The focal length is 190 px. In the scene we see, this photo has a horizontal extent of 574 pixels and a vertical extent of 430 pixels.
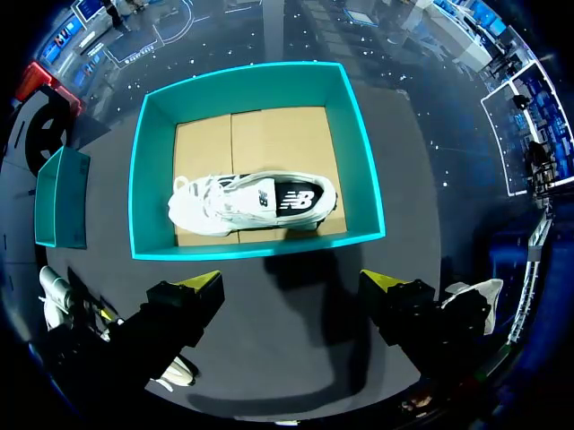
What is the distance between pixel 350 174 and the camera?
313 mm

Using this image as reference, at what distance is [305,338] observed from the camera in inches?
13.29

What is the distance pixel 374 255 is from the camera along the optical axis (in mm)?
366

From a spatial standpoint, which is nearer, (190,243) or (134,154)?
(134,154)

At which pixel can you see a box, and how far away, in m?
(148, 179), 0.266 m

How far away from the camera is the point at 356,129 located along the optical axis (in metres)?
0.259

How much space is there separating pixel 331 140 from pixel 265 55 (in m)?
0.327

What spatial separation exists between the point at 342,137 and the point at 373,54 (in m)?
0.444

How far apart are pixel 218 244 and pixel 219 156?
0.585ft

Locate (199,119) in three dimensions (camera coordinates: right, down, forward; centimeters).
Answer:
(-21.1, -20.1, 37.0)

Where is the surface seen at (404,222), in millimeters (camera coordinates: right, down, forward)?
(260, 37, 379)

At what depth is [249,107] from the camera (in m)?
0.362

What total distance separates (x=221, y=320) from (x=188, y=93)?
0.461 m

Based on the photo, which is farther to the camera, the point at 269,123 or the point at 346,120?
the point at 269,123

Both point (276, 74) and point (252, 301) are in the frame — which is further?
point (252, 301)

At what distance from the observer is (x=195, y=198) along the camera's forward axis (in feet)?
0.911

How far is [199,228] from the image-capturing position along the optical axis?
291 mm

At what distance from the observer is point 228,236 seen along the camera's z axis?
13.87 inches
